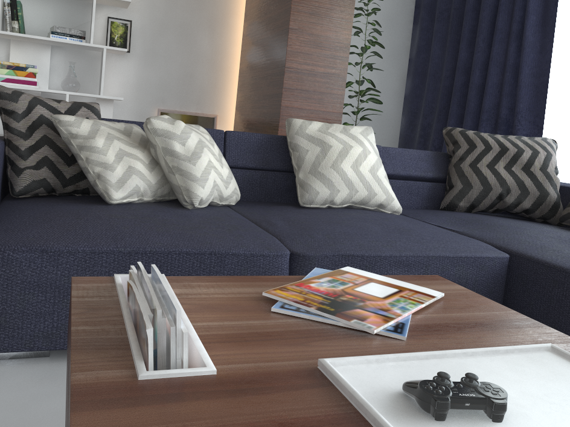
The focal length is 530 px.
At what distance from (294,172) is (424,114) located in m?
2.68

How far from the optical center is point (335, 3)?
135 inches

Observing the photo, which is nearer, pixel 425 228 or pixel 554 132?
pixel 425 228

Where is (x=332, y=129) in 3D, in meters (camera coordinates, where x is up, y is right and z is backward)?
(0.38, 0.22, -2.41)

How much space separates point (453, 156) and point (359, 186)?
2.44 ft

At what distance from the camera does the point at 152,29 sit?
4.14m

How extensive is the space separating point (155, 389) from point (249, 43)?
12.5 feet

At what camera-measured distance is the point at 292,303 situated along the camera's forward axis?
916 millimetres

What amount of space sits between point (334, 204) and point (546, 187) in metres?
1.12

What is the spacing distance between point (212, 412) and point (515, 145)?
2536 millimetres

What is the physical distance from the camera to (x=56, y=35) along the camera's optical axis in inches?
144

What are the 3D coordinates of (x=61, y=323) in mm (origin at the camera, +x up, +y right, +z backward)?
(-272, -555, -1338)

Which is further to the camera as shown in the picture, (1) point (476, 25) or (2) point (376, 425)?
(1) point (476, 25)

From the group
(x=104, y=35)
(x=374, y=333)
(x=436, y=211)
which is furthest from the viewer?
(x=104, y=35)

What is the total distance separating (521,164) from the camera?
2.66m

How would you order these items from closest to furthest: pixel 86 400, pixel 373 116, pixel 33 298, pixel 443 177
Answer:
1. pixel 86 400
2. pixel 33 298
3. pixel 443 177
4. pixel 373 116

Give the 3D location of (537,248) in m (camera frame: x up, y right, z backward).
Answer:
(-0.12, 0.88, -1.90)

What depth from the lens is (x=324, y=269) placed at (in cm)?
117

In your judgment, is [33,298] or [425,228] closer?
[33,298]

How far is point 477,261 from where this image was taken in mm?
1801

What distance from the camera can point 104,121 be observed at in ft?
6.46

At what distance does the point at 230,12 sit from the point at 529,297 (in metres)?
3.42

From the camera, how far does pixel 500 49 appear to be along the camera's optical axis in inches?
152
